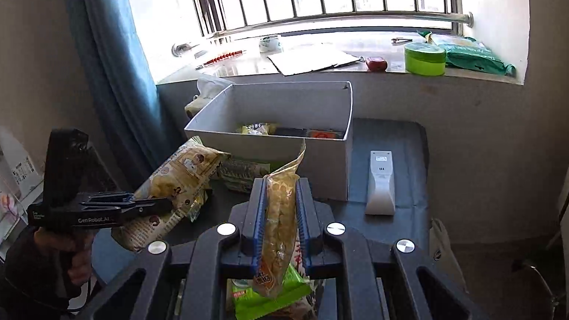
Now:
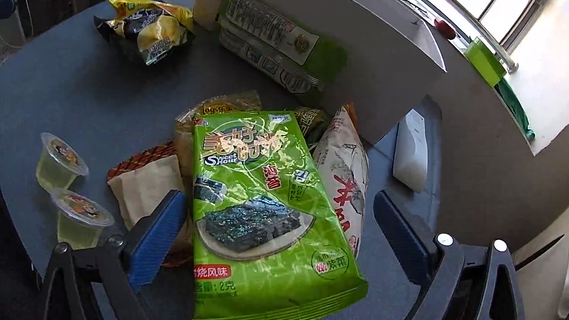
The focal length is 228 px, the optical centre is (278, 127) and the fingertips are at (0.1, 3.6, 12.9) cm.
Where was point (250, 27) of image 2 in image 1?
[236, 175]
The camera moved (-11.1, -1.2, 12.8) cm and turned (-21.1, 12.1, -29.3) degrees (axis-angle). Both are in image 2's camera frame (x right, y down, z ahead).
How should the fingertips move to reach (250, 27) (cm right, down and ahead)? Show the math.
In image 1: (236, 175)
Lens distortion: small
Without the rotation = (236, 175) rotated by (21.1, -12.1, 29.3) degrees = (186, 52)
Shift in x = 186 - 250 = -64 px
Pixels from centre = 186 - 278 = -92 px
Depth = (focal length * move right - pixels from centre * move ahead) / shift = (228 * (-11.1) - (-92) * 12.8) / (-64) = (-2530.8 - (-1177.6)) / (-64) = -1353.2 / (-64) = 21.1 cm
Right of the camera: about -2.8 cm
Down from the camera: about -10.0 cm
From the fingertips = (right, down, depth) - fingertips = (-2.8, -10.0, 21.1) - (0.1, 3.6, 12.9) = (-2.9, -13.6, 8.2) cm
Between the fingers? no
